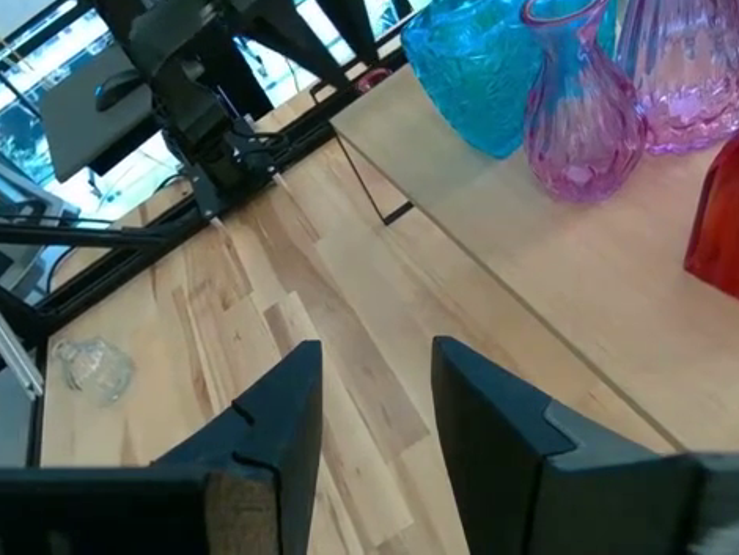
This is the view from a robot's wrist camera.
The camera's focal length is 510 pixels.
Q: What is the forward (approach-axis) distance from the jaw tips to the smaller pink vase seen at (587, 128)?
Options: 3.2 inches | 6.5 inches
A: 6.5 inches
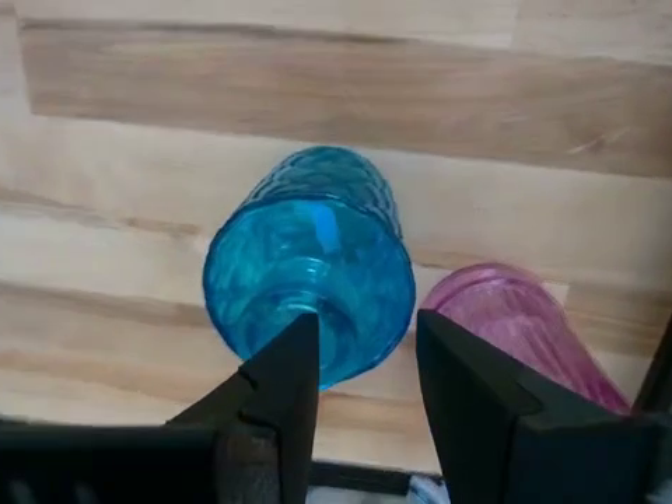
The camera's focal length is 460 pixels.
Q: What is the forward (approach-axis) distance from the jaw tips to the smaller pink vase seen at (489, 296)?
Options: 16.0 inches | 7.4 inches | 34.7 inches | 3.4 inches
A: 3.4 inches
